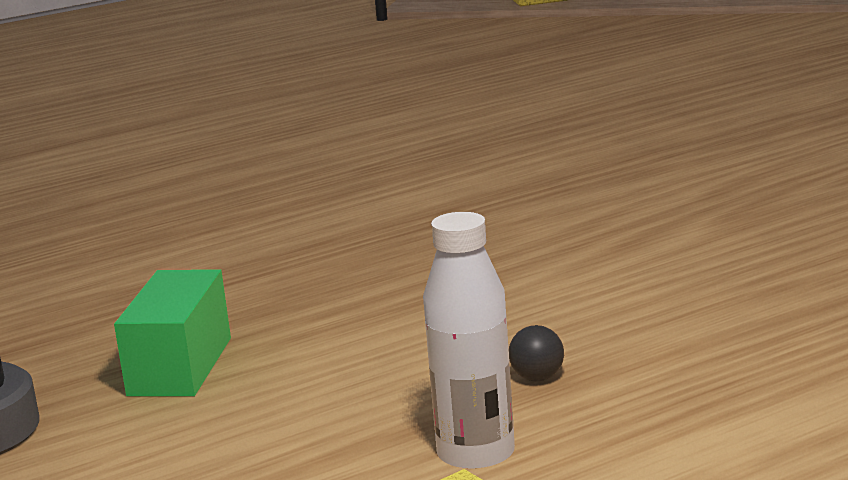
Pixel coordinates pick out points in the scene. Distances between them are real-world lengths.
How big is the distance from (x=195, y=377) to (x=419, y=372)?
0.485ft

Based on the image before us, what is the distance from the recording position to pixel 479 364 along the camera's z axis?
858 mm

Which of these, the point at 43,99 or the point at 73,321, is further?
the point at 43,99

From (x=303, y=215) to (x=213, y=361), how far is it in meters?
0.287

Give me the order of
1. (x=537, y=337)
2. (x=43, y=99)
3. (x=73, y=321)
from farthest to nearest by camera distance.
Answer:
(x=43, y=99) → (x=73, y=321) → (x=537, y=337)

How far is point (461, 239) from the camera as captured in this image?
2.750 feet

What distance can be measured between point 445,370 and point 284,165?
0.604 metres

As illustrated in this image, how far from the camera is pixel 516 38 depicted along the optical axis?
1809mm

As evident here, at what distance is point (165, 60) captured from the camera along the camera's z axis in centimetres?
184.7

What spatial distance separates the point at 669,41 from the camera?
5.706ft

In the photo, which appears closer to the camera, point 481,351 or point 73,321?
point 481,351

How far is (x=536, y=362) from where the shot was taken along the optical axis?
0.958 m

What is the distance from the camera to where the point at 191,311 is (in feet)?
3.258

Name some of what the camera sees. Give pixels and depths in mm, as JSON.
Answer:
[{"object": "ball", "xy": [536, 353], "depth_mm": 958}]

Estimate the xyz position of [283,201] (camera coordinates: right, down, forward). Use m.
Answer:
(-0.124, -0.034, 1.338)

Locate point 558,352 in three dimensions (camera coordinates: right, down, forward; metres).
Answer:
(0.086, 0.072, 0.964)

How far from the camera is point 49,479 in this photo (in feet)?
2.985

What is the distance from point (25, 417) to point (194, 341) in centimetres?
11.8
